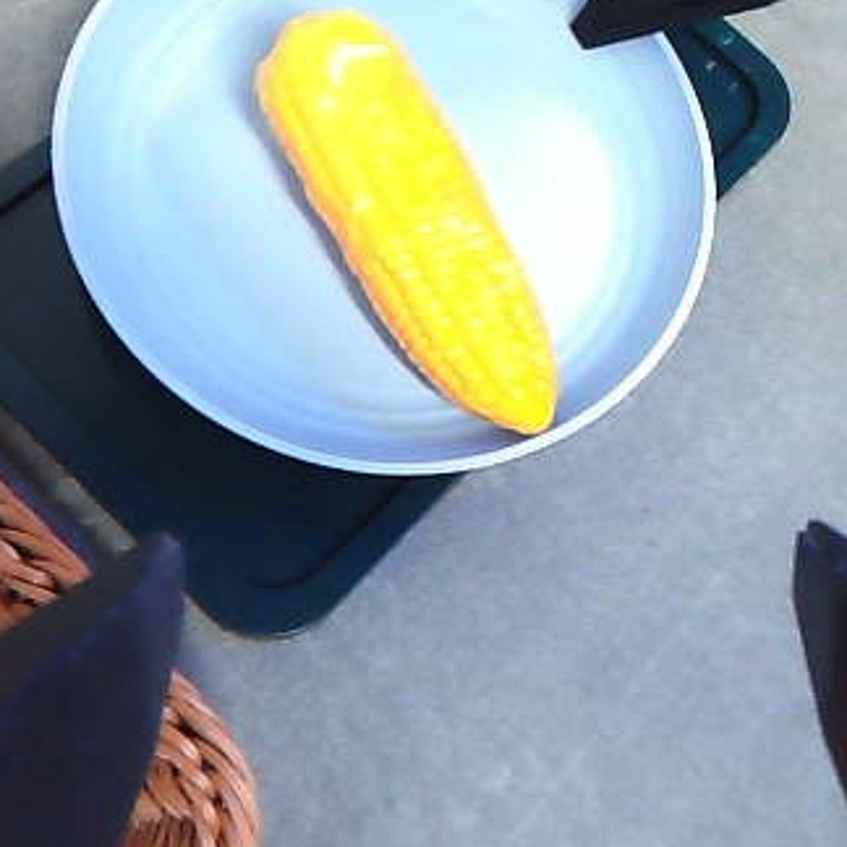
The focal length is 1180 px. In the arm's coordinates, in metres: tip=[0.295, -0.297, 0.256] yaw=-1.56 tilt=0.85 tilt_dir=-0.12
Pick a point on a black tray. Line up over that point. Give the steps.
Black tray: at (278, 534)
Going straight down, the gripper lands at: (374, 771)
Offset right in the picture ≈ -0.031 m
Offset up in the picture ≈ 0.062 m
Picture right, in the arm's axes = (cos(yaw), sin(yaw)) = (cos(-1.56), sin(-1.56)) = (0.011, -1.000)
Picture up, in the arm's axes = (-sin(yaw), cos(yaw)) = (1.000, 0.011)
Move = offset right × picture right + offset up × picture up = -0.031 × (0.011, -1.000) + 0.062 × (1.000, 0.011) = (0.062, 0.032) m
New position = tip + move = (0.295, -0.297) + (0.062, 0.032) = (0.357, -0.265) m
Distance to move = √(0.062² + 0.032²) = 0.070 m
Lined up already (within 0.02 m)? 0.070 ≥ 0.02, so no
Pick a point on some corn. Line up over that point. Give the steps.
Corn: at (364, 137)
Going straight down, the gripper lands at: (374, 771)
Offset right in the picture ≈ -0.014 m
Offset up in the picture ≈ 0.177 m
Picture right, in the arm's axes = (cos(yaw), sin(yaw)) = (cos(-1.56), sin(-1.56)) = (0.011, -1.000)
Picture up, in the arm's axes = (-sin(yaw), cos(yaw)) = (1.000, 0.011)
Move = offset right × picture right + offset up × picture up = -0.014 × (0.011, -1.000) + 0.177 × (1.000, 0.011) = (0.177, 0.016) m
New position = tip + move = (0.295, -0.297) + (0.177, 0.016) = (0.472, -0.281) m
Distance to move = √(0.177² + 0.016²) = 0.178 m
Lined up already (within 0.02 m)? 0.178 ≥ 0.02, so no
